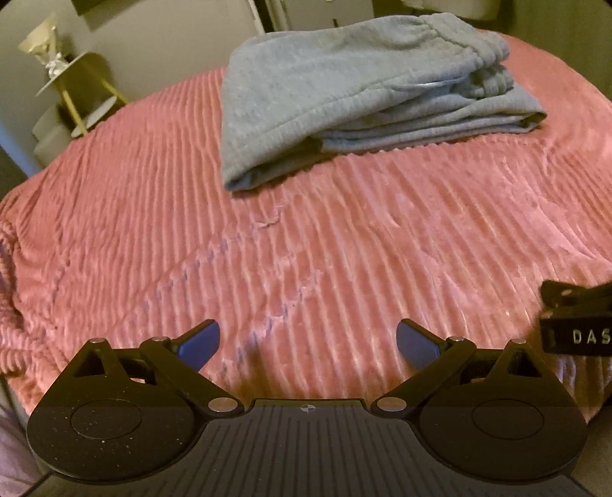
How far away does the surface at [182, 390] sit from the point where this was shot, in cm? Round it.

7 cm

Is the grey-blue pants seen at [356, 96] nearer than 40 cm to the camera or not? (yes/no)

yes

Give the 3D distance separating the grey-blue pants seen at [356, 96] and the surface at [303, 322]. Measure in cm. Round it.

17 cm

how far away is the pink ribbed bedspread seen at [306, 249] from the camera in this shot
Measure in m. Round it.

0.21 m

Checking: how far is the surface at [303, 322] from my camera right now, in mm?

184 mm

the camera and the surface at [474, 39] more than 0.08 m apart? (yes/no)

yes

